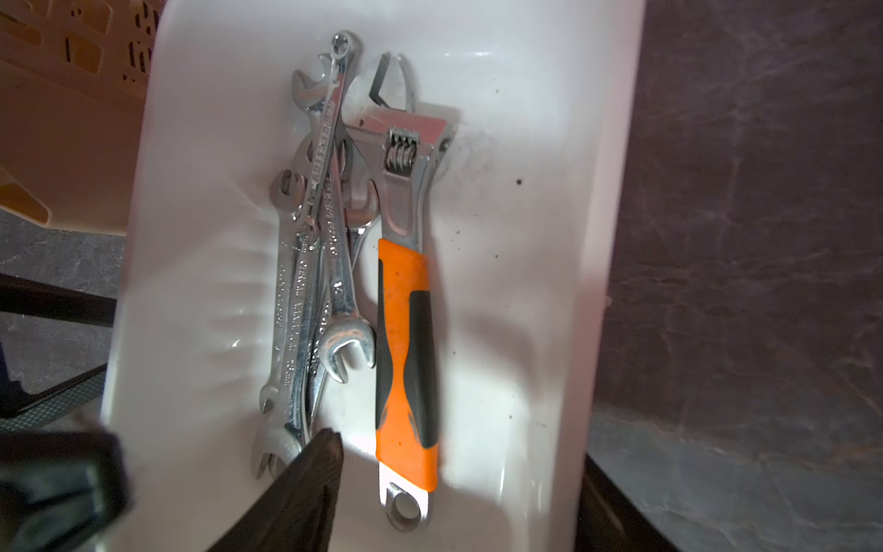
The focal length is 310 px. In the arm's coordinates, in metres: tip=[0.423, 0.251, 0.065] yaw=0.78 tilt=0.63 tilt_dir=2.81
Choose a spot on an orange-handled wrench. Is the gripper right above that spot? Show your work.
Orange-handled wrench: at (405, 343)
Spot straight below the gripper: (467, 407)
Offset right in the image ≈ -0.023 m
Offset up in the image ≈ 0.025 m
Image right, in the arm's axes = (cos(yaw), sin(yaw)) = (cos(0.78), sin(0.78)) = (0.711, 0.703)
Image up, in the arm's axes = (-sin(yaw), cos(yaw)) = (-0.703, 0.711)
Move = offset right × image right + offset up × image up = -0.023 × (0.711, 0.703) + 0.025 × (-0.703, 0.711) = (-0.034, 0.002) m
New position = tip + move = (0.423, 0.251) + (-0.034, 0.002) = (0.389, 0.253) m
Distance to move = √((-0.034)² + 0.002²) = 0.034 m
Lined up (within 0.02 m)? 0.034 ≥ 0.02, so no
